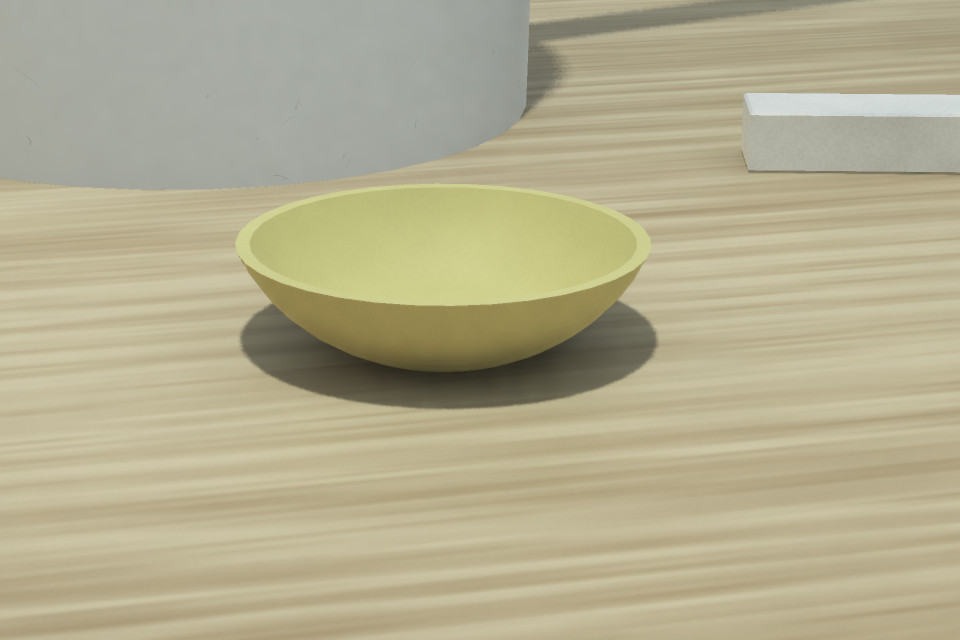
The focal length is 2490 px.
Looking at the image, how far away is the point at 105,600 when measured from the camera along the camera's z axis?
1.354 feet

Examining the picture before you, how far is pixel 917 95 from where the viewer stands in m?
0.681

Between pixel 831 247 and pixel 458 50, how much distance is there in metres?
0.128

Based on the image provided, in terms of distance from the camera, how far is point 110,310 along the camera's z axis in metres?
0.555

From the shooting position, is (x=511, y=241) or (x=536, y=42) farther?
(x=536, y=42)

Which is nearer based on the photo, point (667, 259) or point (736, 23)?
point (667, 259)

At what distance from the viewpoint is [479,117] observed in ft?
2.263

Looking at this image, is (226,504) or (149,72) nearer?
(226,504)

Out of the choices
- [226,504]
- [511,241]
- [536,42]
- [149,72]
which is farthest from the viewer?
[536,42]

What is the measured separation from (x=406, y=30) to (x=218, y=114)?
0.056 meters

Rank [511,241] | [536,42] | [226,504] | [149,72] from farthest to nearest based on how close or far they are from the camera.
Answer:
[536,42], [149,72], [511,241], [226,504]

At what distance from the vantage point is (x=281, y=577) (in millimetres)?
422

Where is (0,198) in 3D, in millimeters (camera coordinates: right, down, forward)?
(-123, -31, 640)

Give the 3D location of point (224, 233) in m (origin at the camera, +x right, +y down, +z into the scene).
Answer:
(-0.063, -0.021, 0.611)

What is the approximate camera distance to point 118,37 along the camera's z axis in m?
0.634

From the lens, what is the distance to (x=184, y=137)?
64.3 cm

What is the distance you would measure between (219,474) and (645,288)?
0.143 meters

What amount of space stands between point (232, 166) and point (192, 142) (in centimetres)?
1.2

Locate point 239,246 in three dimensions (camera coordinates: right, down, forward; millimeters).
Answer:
(-51, -15, 525)

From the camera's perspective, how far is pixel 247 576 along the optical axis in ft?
1.385

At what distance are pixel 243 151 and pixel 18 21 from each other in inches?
2.61

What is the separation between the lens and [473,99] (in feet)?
2.247

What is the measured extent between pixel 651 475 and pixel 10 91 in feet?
0.833
